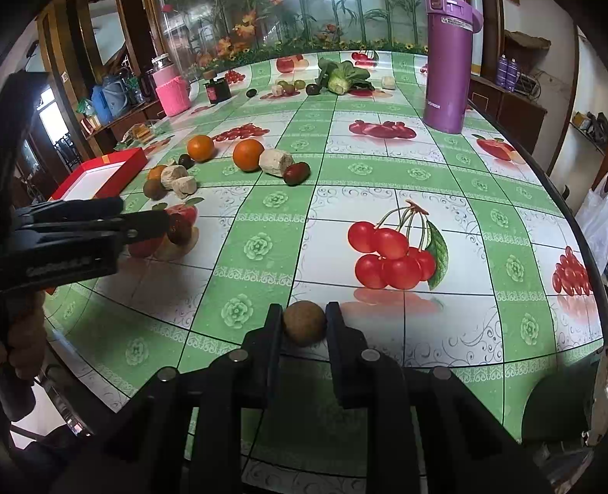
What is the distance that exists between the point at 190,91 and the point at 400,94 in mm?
623

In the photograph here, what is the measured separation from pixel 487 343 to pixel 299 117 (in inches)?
13.55

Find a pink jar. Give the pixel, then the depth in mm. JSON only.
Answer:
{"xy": [172, 92], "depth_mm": 441}

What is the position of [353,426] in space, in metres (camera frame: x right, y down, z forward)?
(0.023, 0.084, 0.086)

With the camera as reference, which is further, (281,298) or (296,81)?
(296,81)

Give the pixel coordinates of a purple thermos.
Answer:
(449, 63)

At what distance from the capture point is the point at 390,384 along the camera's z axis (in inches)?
2.32

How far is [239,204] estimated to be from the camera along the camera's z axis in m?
0.194

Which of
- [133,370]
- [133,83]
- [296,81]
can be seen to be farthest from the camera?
[133,83]

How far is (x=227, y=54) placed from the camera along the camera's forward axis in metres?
0.992

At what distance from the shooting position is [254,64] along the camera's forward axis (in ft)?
1.675

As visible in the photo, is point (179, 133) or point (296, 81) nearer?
point (179, 133)

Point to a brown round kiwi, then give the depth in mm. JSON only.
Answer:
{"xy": [305, 323], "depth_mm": 108}

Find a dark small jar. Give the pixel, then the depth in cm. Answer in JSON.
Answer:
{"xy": [218, 88], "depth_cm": 44.7}

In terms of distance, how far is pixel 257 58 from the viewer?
1030 mm

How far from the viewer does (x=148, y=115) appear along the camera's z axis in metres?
1.131

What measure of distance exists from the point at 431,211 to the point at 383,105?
26.8 centimetres

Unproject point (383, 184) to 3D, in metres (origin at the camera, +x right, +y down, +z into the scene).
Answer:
(0.068, -0.053, 0.190)

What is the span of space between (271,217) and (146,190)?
154mm

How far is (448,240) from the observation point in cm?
14.5

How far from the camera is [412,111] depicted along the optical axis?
12.20 inches
